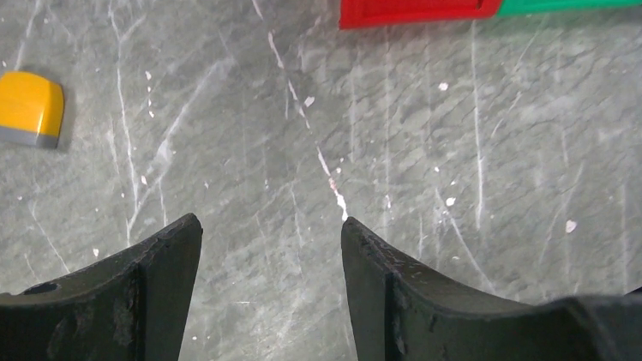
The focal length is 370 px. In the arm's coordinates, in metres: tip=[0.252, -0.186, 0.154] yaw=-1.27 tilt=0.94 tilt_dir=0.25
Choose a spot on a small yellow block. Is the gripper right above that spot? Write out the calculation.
Small yellow block: at (25, 116)
Spot straight below the gripper: (265, 209)
Offset right in the picture ≈ -0.174 m
Offset up in the picture ≈ 0.067 m
Picture right, in the arm's axes = (cos(yaw), sin(yaw)) = (cos(-1.27), sin(-1.27)) = (0.296, -0.955)
Picture up, in the arm's axes = (-sin(yaw), cos(yaw)) = (0.955, 0.296)
Move = offset right * picture right + offset up * picture up = -0.174 * (0.296, -0.955) + 0.067 * (0.955, 0.296) = (0.012, 0.186) m
Goal = tip + move = (0.252, -0.186) + (0.012, 0.186) = (0.264, 0.000) m
Length of the move = sqrt(0.012^2 + 0.186^2) = 0.186 m
Lined up (within 0.02 m)? 0.186 >= 0.02, so no
